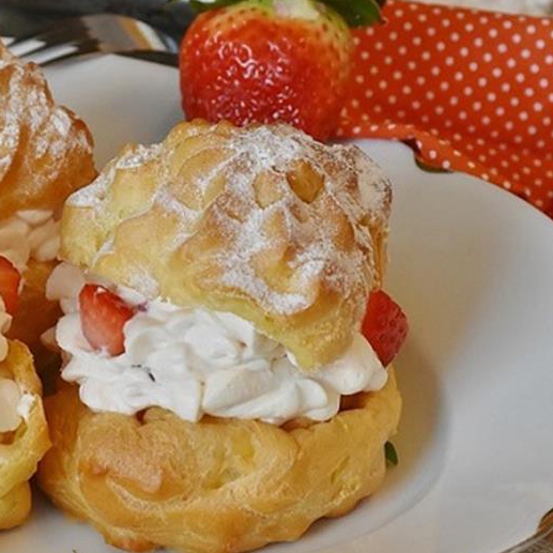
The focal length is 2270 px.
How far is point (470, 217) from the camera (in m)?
0.527
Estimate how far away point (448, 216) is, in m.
0.529
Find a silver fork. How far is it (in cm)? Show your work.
Location: (96, 40)
Endpoints: (9, 44), (172, 39)
Apparent size = sqrt((172 - 9)^2 + (44 - 39)^2) = 163 px
Real size ≈ 4.3 cm
Depth = focal length * real size / apparent size = 2270 * 4.3 / 163 = 59.9 cm
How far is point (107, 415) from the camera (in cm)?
43.6
